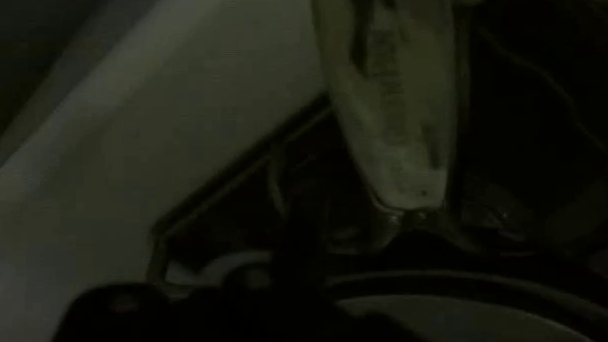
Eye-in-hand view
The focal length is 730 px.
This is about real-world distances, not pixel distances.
Q: If I drew a straight line from the spot at pixel (477,24) to the spot at pixel (113,95), how long would it be?
A: About 14.9 centimeters, straight-line.
Q: Between the spot at pixel (474,234) and the spot at pixel (381,165), what's closest to the camera?
A: Looks like the spot at pixel (381,165).
Q: The spot at pixel (477,24) is how far from the camera?
A: 26.6 centimeters from the camera.
Q: Looking at this photo, what's the depth of the spot at pixel (69,13)?
A: Roughly 81.6 centimeters from the viewpoint.
Q: What's the depth of the spot at pixel (113,95) in this frame?
A: Approximately 30.8 centimeters.
